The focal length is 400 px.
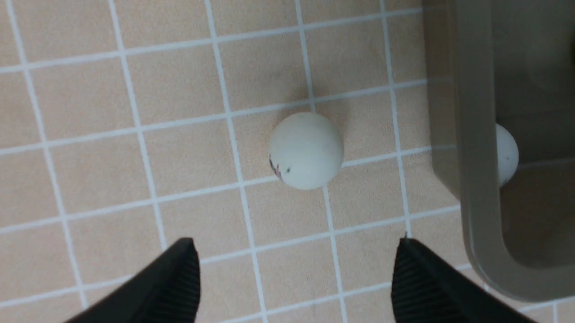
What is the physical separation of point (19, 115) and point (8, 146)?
0.017 metres

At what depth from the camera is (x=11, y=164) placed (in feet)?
0.690

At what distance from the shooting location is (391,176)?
244 mm

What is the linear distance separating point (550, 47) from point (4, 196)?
32.2 cm

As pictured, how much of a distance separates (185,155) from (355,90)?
0.338ft

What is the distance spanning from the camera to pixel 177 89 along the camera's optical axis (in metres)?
0.219

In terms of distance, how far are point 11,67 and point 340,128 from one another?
17.5 cm

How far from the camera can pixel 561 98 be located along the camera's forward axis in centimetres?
25.4

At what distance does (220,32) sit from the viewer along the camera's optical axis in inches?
8.63

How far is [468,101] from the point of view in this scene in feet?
0.500

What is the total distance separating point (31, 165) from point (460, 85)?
0.209 metres

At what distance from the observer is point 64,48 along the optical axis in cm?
20.8

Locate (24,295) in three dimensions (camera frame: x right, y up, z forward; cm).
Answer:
(-14.2, -7.0, 21.8)

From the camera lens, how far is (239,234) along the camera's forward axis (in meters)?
0.234

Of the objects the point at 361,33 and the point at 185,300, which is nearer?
the point at 185,300

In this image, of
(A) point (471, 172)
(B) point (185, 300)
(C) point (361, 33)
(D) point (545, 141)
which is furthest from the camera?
(D) point (545, 141)

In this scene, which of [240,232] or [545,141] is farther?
[545,141]

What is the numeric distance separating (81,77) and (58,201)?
67mm

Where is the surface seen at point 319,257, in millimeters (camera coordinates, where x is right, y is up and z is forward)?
(18, -55, 243)

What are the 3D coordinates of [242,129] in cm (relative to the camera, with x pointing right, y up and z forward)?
(-2.6, 2.1, 22.7)

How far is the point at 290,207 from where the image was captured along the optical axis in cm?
23.7

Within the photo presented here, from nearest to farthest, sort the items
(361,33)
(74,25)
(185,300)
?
(185,300) → (74,25) → (361,33)
